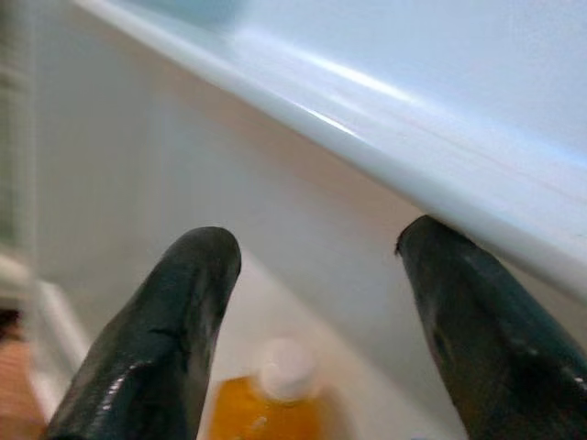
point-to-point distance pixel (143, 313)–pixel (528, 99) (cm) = 12.3
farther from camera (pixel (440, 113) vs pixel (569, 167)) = pixel (440, 113)
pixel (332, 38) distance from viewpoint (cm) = 15.4
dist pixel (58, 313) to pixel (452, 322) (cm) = 30.1
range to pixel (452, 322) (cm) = 7.2
